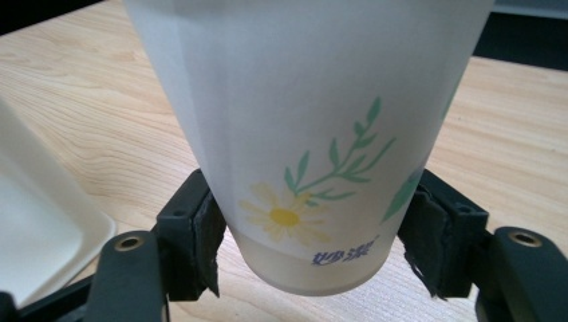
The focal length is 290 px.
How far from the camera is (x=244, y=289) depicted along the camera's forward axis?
0.520 ft

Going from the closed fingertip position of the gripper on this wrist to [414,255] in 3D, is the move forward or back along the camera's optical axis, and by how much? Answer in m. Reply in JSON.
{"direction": "back", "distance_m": 0.030}

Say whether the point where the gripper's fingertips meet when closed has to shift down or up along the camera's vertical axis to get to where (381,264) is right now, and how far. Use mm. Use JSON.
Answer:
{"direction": "down", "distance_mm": 23}

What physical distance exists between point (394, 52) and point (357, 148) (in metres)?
0.02

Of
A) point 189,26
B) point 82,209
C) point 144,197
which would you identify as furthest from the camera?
point 144,197

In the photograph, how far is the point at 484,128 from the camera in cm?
24.7

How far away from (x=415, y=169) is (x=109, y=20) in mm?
553

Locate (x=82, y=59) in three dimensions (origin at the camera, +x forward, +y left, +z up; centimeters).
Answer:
(36.6, 25.5, 13.0)

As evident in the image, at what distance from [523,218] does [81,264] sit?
273 mm

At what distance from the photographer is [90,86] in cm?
32.0

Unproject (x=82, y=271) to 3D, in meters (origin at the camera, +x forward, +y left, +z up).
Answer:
(0.169, 0.118, -0.064)

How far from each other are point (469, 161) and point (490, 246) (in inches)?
7.23

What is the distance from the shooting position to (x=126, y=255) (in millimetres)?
61

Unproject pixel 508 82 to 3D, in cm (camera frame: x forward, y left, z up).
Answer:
(29.5, -23.1, 8.1)

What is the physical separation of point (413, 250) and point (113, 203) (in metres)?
0.20

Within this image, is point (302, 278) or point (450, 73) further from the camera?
point (302, 278)

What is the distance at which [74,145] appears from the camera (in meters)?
0.25

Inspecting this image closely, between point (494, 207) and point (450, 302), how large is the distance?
7.9cm

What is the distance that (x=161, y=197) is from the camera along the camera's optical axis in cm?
20.6

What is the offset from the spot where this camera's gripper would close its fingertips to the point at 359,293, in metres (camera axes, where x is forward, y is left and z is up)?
(0.043, -0.032, -0.062)

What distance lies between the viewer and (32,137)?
0.13 meters

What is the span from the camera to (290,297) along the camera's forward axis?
155 mm

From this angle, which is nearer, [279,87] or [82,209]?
[279,87]

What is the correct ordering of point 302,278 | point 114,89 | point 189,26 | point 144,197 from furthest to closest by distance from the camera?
point 114,89, point 144,197, point 302,278, point 189,26

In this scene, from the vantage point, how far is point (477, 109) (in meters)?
0.27

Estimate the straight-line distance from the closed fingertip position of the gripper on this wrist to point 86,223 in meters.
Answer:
0.14

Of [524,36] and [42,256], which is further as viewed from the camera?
[524,36]
